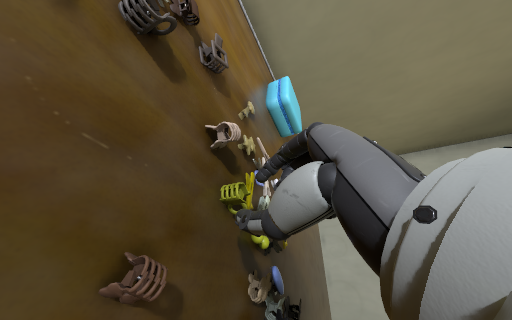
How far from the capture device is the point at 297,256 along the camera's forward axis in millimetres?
318

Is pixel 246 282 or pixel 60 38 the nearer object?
pixel 60 38

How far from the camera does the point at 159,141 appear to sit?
11.4cm

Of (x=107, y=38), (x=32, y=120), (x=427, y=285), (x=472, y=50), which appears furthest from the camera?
(x=472, y=50)

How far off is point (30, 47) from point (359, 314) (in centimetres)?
74.8

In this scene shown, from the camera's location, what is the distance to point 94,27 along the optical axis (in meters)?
0.09

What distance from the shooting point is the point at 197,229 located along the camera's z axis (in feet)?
0.41

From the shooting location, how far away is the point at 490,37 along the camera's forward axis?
1.194ft

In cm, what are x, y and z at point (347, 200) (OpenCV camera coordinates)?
(3.1, 1.4, 6.1)

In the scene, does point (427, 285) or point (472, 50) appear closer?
point (427, 285)

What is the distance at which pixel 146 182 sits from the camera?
0.330ft

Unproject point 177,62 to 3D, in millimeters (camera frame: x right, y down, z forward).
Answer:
(-64, -79, 146)

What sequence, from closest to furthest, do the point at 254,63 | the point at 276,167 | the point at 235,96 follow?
the point at 276,167 → the point at 235,96 → the point at 254,63

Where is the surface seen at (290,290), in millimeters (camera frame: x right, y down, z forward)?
(49, 185, 254)

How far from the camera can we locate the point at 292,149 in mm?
134

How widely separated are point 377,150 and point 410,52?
0.49 m

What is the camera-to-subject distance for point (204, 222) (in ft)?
0.44

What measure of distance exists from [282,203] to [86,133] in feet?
0.31

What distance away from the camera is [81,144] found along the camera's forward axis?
0.08 m

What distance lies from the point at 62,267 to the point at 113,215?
23 mm

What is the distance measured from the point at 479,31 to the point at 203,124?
57.4cm

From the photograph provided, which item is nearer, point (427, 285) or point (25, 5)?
point (427, 285)

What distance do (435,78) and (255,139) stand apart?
0.50 metres
